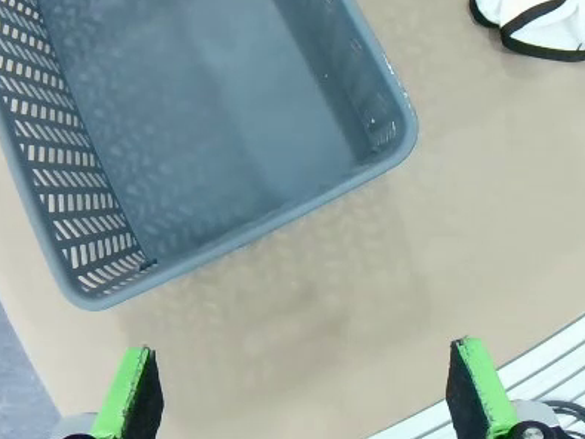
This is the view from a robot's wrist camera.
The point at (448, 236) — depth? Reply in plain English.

The z-distance from the camera to the point at (448, 236) is 0.401 meters.

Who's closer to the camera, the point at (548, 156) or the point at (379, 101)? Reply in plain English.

Of the point at (548, 156) and the point at (379, 101), the one in front from the camera's view is the point at (379, 101).

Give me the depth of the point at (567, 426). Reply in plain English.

The z-distance from the camera to the point at (567, 426) is 0.534 meters.

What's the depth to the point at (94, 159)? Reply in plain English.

The distance from the camera to the point at (94, 159) is 0.399 meters.

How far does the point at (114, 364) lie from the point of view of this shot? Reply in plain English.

In camera coordinates, the point at (114, 364) has a depth of 0.421 meters.

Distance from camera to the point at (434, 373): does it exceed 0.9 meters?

No

